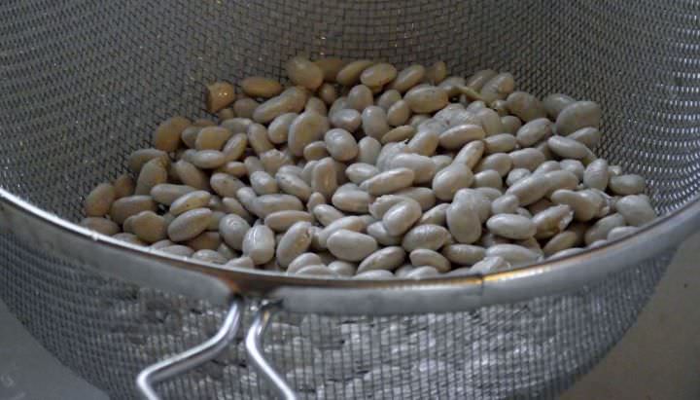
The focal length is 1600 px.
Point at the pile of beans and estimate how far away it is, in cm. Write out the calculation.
Pixel: (373, 177)
Endpoints: (86, 200), (642, 177)
Apparent size = sqrt((642 - 86)**2 + (200 - 177)**2) = 556 px
True size ~ 17.0 cm
Distance from the camera = focal length * true size / apparent size = 1600 * 17.0 / 556 = 48.9 cm
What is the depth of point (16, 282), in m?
0.431
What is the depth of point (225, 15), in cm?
53.7
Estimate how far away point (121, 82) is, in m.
0.523
